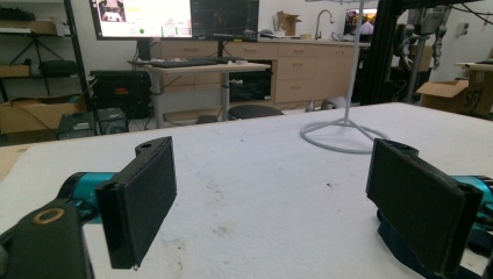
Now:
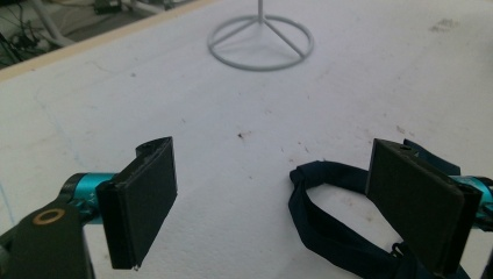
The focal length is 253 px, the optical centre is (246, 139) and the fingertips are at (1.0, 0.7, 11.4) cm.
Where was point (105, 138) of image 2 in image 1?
[218, 168]
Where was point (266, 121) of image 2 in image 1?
[352, 180]
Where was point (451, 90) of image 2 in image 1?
out of view
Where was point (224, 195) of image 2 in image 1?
[315, 217]
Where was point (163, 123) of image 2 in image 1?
[263, 168]
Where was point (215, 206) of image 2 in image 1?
[307, 222]
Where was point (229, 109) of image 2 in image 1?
[318, 169]
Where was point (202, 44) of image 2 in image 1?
[296, 132]
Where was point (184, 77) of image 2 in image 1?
[281, 147]
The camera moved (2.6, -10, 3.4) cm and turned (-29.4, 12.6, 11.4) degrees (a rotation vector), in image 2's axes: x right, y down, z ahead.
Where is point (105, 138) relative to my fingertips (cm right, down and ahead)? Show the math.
Same point in image 1: (218, 168)
Lens distortion: small
Corrected for the turn = (218, 168) rotated by (29.4, -12.6, -11.4) degrees = (147, 43)
Disparity in y = 43 - 138 = -95 px
Pixels from centre = 43 - 139 = -96 px
Depth = (focal length · move down - pixels from centre · move ahead) / disparity = (253 · (-10) - (-96) · 3.4) / (-95) = (-2530 - (-326.4)) / (-95) = -2203.6 / (-95) = 23.2 cm
Right of the camera ≈ -13.1 cm
Down from the camera ≈ -0.1 cm
Offset = (right, down, depth) - fingertips = (-13.1, -0.1, 23.2) - (1.0, 0.7, 11.4) = (-14.1, -0.8, 11.8) cm
Would closing now pinch that exact spot? no
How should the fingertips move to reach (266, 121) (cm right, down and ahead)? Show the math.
Same point in image 1: (352, 180)
Lens distortion: small
Corrected for the turn = (352, 180) rotated by (29.4, -12.6, -11.4) degrees = (288, 31)
Disparity in y = 31 - 121 = -90 px
Pixels from centre = 31 - 139 = -108 px
Depth = (focal length · move down - pixels from centre · move ahead) / disparity = (253 · (-10) - (-108) · 3.4) / (-90) = (-2530 - (-367.2)) / (-90) = -2162.8 / (-90) = 24.0 cm
Right of the camera = (x - centre x) · depth / focal length = (266 - 246) · 24.0 / 253 = 1.9 cm
Down from the camera = (y - centre y) · depth / focal length = (121 - 139) · 24.0 / 253 = -1.7 cm
Offset = (right, down, depth) - fingertips = (1.9, -1.7, 24.0) - (1.0, 0.7, 11.4) = (0.9, -2.4, 12.6) cm
Would closing now pinch that exact spot? no
